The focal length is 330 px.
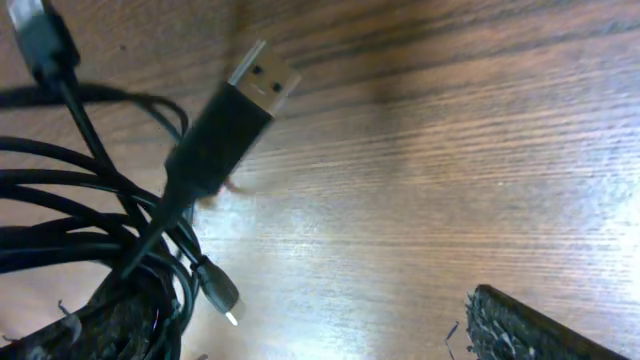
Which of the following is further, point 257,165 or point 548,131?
point 257,165

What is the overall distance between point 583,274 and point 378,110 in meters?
0.10

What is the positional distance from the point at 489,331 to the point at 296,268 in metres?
0.12

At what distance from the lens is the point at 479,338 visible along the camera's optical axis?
0.291 ft

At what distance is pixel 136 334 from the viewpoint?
84mm

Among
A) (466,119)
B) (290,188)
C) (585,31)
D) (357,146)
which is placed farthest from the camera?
(290,188)

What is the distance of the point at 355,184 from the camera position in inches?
5.64

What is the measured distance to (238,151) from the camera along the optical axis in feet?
0.25

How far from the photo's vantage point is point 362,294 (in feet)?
0.58

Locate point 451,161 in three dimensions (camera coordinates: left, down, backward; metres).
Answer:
(-0.050, -0.007, -0.121)

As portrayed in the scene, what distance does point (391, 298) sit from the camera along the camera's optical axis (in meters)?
0.17

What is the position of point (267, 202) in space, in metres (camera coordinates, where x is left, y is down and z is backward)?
(0.026, 0.012, -0.170)

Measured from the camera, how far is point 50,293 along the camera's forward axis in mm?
409

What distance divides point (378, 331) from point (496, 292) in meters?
0.12

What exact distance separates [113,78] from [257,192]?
0.10 metres

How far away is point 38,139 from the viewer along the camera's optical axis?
0.23 meters

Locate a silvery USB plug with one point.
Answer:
(250, 81)

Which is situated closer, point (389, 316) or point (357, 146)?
point (357, 146)
